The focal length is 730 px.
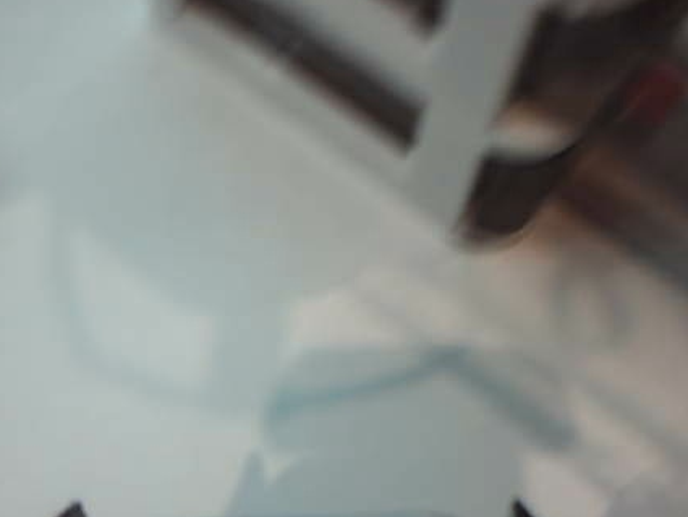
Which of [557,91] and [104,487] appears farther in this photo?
[104,487]

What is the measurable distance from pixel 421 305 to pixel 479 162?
4.7 centimetres

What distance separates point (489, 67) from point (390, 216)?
7.0cm

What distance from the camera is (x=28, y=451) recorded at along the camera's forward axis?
202 mm

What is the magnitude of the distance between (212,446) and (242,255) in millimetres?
58

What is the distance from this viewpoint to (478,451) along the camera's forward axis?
205 mm

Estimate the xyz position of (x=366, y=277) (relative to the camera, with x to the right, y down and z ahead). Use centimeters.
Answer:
(0.7, 0.6, 22.6)

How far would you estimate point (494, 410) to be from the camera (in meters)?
0.210

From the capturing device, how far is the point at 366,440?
0.673 ft

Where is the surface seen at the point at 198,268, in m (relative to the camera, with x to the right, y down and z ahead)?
(-0.044, 0.003, 0.226)

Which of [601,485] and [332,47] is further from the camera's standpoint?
[332,47]

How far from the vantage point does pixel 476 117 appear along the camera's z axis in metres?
0.194

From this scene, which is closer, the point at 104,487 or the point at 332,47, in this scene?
the point at 104,487

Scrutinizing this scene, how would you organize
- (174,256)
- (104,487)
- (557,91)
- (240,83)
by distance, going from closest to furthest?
1. (557,91)
2. (104,487)
3. (174,256)
4. (240,83)

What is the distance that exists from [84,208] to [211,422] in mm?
80

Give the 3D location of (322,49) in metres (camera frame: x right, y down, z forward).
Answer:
(-0.007, -0.068, 0.238)

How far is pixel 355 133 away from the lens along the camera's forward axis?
0.810 feet

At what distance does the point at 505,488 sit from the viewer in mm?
201

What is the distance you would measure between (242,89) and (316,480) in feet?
0.438

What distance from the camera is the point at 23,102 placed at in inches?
9.81

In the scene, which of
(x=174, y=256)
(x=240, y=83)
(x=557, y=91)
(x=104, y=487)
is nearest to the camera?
(x=557, y=91)

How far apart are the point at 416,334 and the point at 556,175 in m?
0.061

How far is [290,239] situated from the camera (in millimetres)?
231
